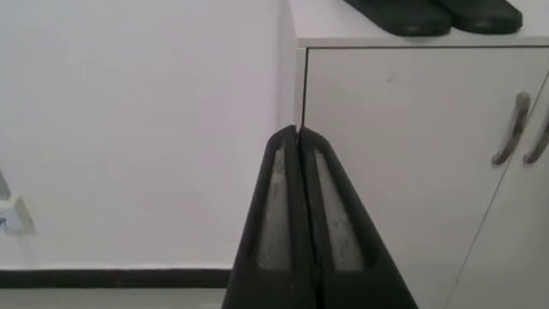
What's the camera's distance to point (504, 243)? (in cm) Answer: approximately 62.9 centimetres
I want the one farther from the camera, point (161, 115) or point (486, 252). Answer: point (161, 115)
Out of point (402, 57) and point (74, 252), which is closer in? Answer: point (402, 57)
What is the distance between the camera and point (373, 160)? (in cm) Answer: approximately 51.8 centimetres
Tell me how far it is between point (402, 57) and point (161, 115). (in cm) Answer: approximately 49.9 centimetres
